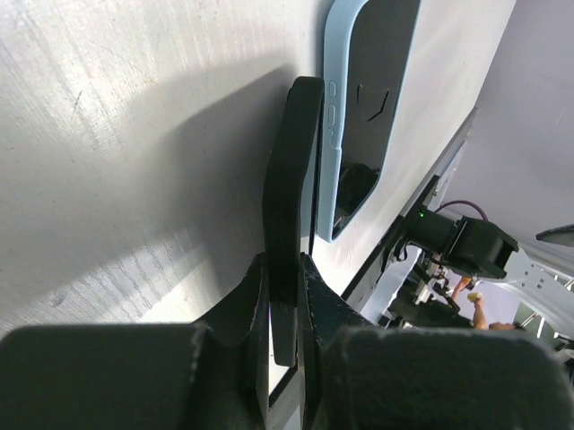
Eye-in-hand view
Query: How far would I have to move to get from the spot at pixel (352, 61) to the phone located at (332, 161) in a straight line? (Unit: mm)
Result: 53 mm
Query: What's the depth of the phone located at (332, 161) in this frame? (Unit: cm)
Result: 19.1 cm
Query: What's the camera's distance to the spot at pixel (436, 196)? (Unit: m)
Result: 0.748 m
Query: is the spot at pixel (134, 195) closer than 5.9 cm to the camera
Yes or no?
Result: no
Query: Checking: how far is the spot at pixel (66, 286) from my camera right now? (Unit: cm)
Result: 10.2 cm
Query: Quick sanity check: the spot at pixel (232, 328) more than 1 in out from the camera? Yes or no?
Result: yes
